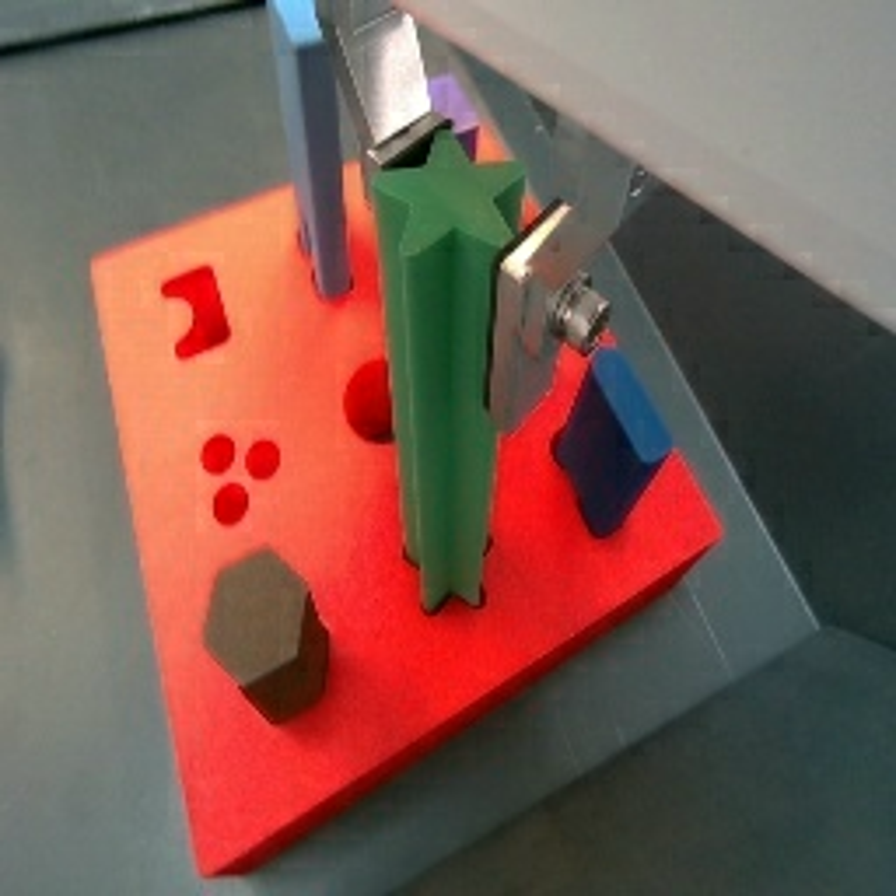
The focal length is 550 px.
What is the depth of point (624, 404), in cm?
20.2
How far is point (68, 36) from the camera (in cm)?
42.6
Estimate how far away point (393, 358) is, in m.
0.155
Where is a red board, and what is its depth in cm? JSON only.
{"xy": [281, 362], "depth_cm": 26.2}
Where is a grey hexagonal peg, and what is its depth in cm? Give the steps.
Location: (267, 631)
Endpoints: (222, 570), (317, 696)
Size in the image = √((317 − 222)² + (696 − 570)²) = 158 px
Actual size ≈ 5.1 cm
Depth = focal length × actual size ÷ size in the image = 550 × 5.1 ÷ 158 = 17.8 cm
